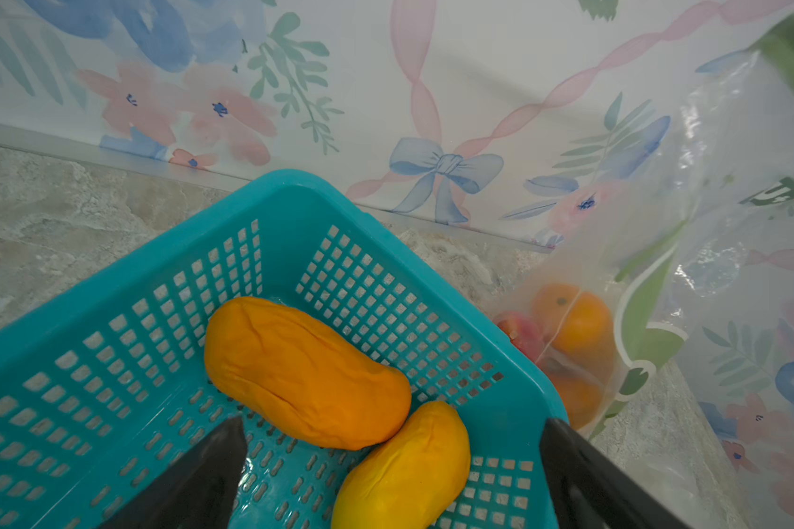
(1) Would the part of the basket @ (85, 398) be in the half of this photo touching the neighbouring image if the neighbour went on the left?
Solution: Yes
(2) Suppose a robot drags the basket @ (85, 398) a little to the left. Relative to the image, is that toward the centre or away from the centre?
Solution: Away from the centre
